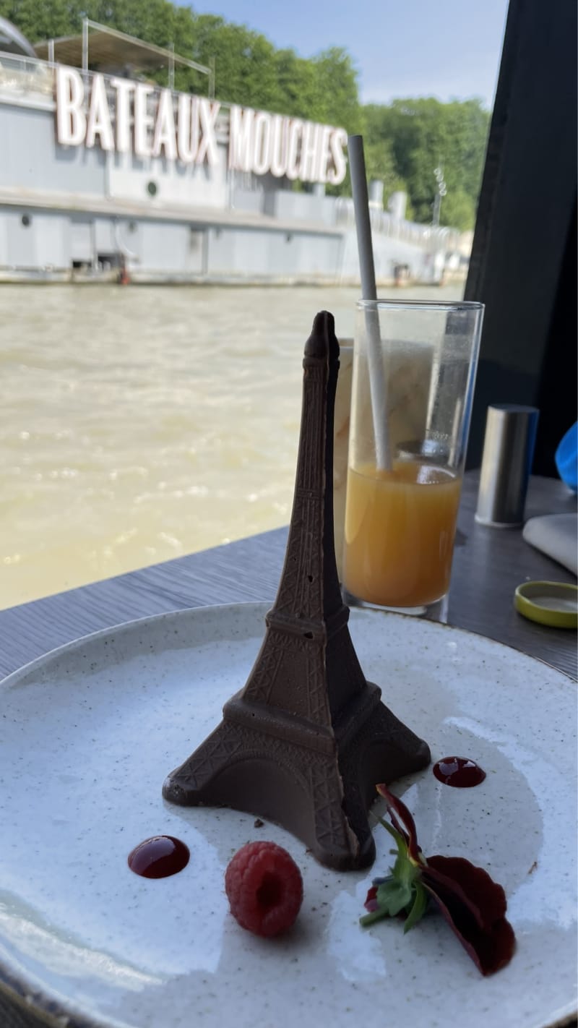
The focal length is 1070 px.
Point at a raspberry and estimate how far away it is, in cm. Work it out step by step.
Pixel: (264, 888)
Edges: (256, 842), (271, 935)
Span in pixels = √((271 − 256)² + (935 − 842)²) = 94 px
True span ≈ 2.4 cm
Distance = focal length × true span ÷ span in pixels = 1070 × 2.4 ÷ 94 = 27.3 cm
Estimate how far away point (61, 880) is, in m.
0.278
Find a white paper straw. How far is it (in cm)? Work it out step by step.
Pixel: (368, 293)
Edges: (353, 136), (384, 469)
Span in pixels = √((384 − 353)² + (469 − 136)²) = 334 px
True span ≈ 12.4 cm
Distance = focal length × true span ÷ span in pixels = 1070 × 12.4 ÷ 334 = 39.7 cm
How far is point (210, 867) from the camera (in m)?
0.288
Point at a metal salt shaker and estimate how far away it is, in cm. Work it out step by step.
Pixel: (506, 464)
Edges: (497, 526), (514, 403)
Span in pixels = √((514 − 497)² + (526 − 403)²) = 124 px
True span ≈ 6.7 cm
Distance = focal length × true span ÷ span in pixels = 1070 × 6.7 ÷ 124 = 57.8 cm
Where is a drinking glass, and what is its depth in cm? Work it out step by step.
Pixel: (407, 451)
Edges: (395, 609), (420, 303)
Span in pixels = √((420 − 395)² + (609 − 303)²) = 307 px
True span ≈ 12.4 cm
Distance = focal length × true span ÷ span in pixels = 1070 × 12.4 ÷ 307 = 43.2 cm
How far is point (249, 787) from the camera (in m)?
0.310
